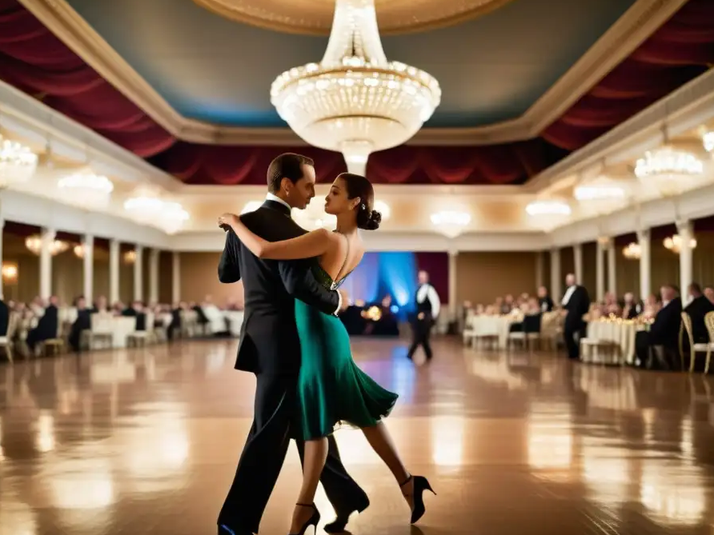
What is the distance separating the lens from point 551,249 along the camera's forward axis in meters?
22.8

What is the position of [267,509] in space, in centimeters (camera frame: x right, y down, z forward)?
(-41, 111, 357)

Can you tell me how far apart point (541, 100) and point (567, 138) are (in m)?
1.23

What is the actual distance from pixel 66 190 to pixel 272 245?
10957 mm

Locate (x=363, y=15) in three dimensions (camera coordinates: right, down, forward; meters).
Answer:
(0.08, -2.84, 8.70)

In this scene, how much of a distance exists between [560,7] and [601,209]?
4437mm

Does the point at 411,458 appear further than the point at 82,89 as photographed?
No

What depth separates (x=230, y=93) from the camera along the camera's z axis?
16514 millimetres

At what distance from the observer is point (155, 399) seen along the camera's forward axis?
761 centimetres

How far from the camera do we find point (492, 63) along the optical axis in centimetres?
1403

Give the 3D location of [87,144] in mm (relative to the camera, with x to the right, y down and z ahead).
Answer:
(-5370, -2458, 15401)

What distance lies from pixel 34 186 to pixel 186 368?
6693mm

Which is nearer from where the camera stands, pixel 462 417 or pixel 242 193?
pixel 462 417

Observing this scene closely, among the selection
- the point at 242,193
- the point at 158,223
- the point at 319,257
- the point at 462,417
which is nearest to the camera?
the point at 319,257

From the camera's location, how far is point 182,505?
3572mm

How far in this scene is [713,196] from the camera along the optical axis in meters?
13.5

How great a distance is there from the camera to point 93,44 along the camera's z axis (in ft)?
40.2

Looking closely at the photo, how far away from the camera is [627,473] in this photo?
13.8ft

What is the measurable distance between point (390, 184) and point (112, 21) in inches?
465

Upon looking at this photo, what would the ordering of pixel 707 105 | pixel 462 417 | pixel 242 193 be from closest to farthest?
1. pixel 462 417
2. pixel 707 105
3. pixel 242 193

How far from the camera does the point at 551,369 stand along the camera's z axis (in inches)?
436

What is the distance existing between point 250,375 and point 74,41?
5903mm

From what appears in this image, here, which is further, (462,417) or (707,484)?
(462,417)
